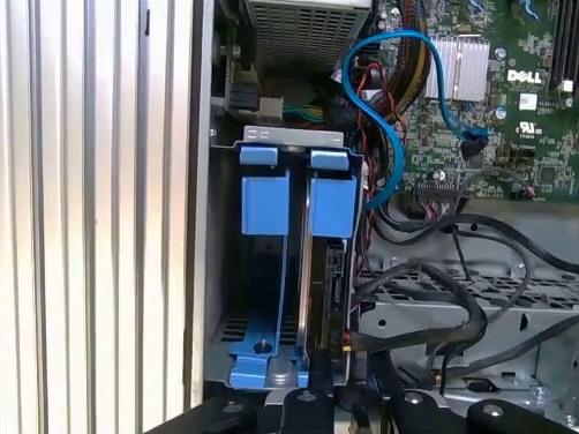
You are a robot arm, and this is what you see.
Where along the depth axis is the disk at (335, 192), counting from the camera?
20.6 cm

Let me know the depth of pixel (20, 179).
34.8 cm

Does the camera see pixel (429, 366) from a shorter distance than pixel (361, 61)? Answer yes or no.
yes

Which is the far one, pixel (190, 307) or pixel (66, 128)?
pixel (66, 128)

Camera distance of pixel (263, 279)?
34.6 cm

